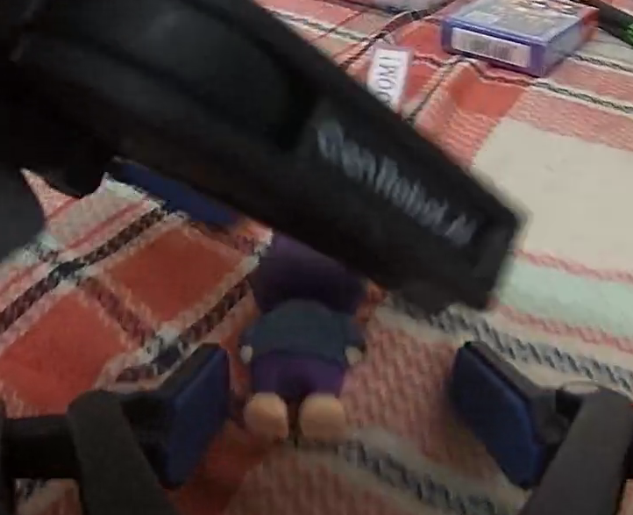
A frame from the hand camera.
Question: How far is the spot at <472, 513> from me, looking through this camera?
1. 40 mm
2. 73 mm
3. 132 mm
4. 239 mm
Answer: 3

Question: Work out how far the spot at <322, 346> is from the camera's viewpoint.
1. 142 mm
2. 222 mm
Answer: 1

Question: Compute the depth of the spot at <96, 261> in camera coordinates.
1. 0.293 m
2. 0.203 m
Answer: 2

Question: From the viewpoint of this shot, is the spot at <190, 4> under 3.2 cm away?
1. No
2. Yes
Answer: 1

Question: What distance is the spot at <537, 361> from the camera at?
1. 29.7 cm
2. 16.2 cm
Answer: 2

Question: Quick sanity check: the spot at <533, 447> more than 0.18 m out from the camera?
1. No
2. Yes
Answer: 1

